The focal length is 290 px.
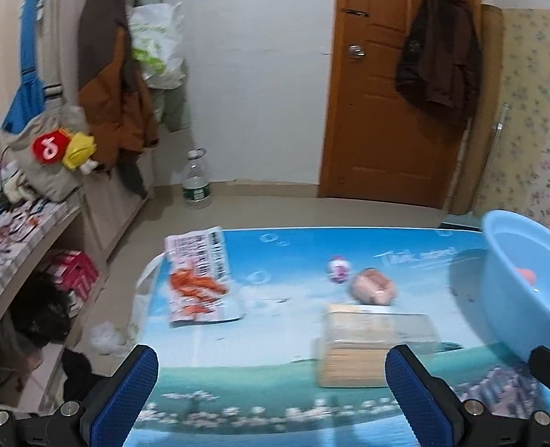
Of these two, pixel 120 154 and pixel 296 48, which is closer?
pixel 120 154

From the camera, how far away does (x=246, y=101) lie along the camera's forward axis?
1.414 meters

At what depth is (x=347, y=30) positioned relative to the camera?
118.8 centimetres

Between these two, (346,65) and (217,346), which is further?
(346,65)

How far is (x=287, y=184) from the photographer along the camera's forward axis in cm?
167.3

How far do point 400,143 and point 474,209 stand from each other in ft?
2.046

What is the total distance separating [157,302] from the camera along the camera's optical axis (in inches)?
10.71

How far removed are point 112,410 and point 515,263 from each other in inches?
18.69

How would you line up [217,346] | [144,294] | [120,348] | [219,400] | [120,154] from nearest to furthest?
[219,400]
[217,346]
[144,294]
[120,348]
[120,154]

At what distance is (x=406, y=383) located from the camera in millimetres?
80

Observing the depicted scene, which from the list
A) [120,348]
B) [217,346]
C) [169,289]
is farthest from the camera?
[120,348]

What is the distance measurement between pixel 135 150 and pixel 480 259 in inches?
41.15

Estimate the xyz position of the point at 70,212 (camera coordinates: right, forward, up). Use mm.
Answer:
(-690, 781, 63)

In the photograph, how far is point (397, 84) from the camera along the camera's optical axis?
1.321m

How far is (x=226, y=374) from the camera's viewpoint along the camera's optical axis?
20.6 centimetres

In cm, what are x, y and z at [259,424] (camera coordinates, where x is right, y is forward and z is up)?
(-1.1, 16.9, -14.5)

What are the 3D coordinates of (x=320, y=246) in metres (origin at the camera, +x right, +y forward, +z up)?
(0.059, 0.371, -0.030)

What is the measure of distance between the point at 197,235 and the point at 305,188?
4.508 feet

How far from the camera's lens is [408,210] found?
5.512 feet

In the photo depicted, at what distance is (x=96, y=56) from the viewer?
25.54 inches

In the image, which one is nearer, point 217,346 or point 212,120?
point 217,346

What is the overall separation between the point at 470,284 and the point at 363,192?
4.726 feet

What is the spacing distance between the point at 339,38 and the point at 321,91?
12.86 inches
